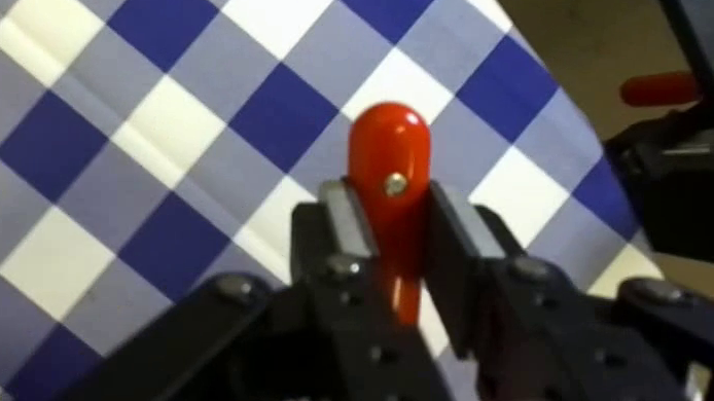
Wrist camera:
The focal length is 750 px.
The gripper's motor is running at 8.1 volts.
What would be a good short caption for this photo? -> Gripper holding a red handle
For this image, determine the depth of the point near (392, 139). [millimeters] No need to be exact. Leave out the unit. -> 163
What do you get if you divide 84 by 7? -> 12
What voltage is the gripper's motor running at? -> The gripper's motor is running at 8.1 volts.
If I'm looking through this camera, how far away is the spot at (5, 126), in millimeters? No need to be exact. Leave out the unit. -> 366
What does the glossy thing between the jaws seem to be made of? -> It looks like smooth, shiny plastic.
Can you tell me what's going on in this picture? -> A black gripper holds a shiny red object, possibly a utensil handle, above a blue and white checkered surface.
Give me the direct distance from the point near (392, 139) to the spot at (369, 313). [millimeters] No need to be exact. Leave out the unit. -> 56
